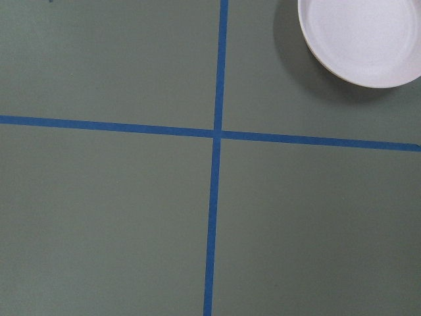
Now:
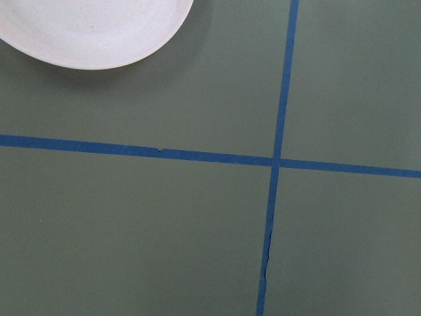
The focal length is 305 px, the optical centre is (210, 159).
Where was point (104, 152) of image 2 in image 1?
[382, 148]
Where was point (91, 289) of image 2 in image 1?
[376, 254]
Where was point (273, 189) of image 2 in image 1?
out of view
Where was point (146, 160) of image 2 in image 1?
[411, 153]
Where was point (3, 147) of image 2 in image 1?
[319, 146]
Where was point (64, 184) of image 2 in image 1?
[357, 171]
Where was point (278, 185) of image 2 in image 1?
out of view
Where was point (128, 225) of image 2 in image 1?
[401, 204]
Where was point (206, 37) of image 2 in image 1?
out of view
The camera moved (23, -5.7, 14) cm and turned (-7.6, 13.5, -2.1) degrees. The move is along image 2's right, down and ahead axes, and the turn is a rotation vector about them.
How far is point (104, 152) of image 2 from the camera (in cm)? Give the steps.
Same point in image 1: (382, 148)
Lens distortion: small
Corrected for the turn = (382, 148) rotated by (7.6, -13.5, 2.1) degrees = (299, 114)
Parallax in x = 299 − 104 = 195 px
Pixels from centre = 299 − 210 = 89 px
Depth = (focal length × move right − pixels from centre × move ahead) ÷ parallax = (305 × 23 − 89 × 14) ÷ 195 = (7015 − 1246) ÷ 195 = 5769 ÷ 195 = 29.6 cm
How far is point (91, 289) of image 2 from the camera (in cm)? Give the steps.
Same point in image 1: (376, 254)
Lens distortion: small
Corrected for the turn = (376, 254) rotated by (7.6, -13.5, 2.1) degrees = (286, 209)
Parallax in x = 286 − 91 = 195 px
Pixels from centre = 286 − 210 = 76 px
Depth = (focal length × move right − pixels from centre × move ahead) ÷ parallax = (305 × 23 − 76 × 14) ÷ 195 = (7015 − 1064) ÷ 195 = 5951 ÷ 195 = 30.5 cm
